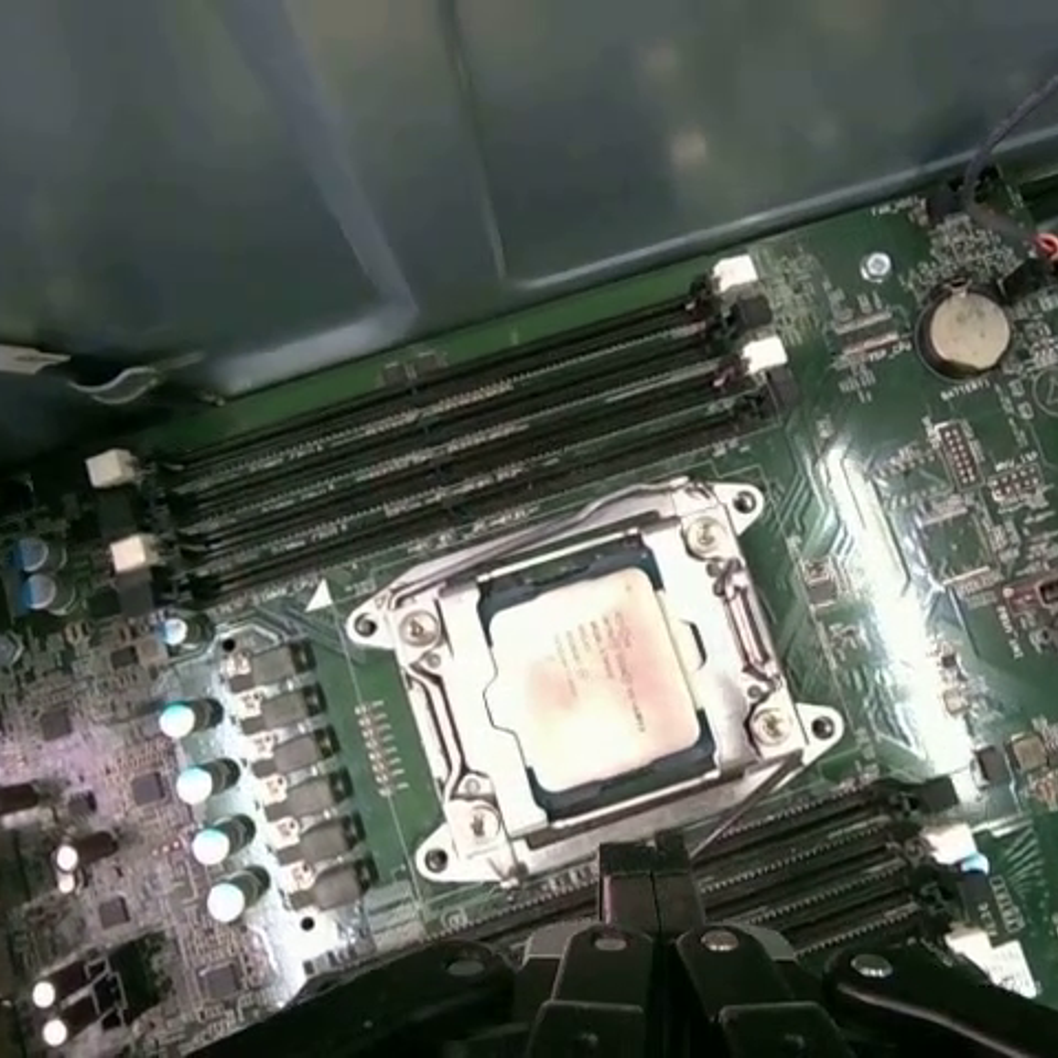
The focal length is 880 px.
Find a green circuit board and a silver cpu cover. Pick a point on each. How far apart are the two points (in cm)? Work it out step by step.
Green circuit board: pixel (931, 497), depth ≈ 21.3 cm
Silver cpu cover: pixel (591, 673), depth ≈ 19.7 cm
Gap across the image ≈ 9.2 cm
Depth gap = 21.3 - 19.7 = 1.6 cm
Distance = sqrt(gap across the image^2 + depth gap^2) = sqrt(9.2^2 + 1.6^2) = 9.3 cm
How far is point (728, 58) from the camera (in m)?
0.148
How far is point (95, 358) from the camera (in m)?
0.182
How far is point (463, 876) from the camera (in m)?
0.197
